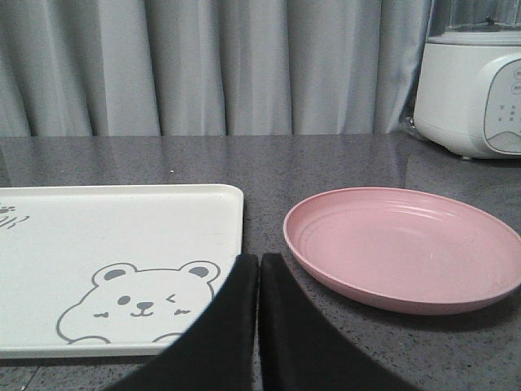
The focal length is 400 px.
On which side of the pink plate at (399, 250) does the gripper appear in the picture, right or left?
left
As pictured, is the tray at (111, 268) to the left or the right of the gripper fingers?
left
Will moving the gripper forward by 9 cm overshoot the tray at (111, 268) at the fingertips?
no
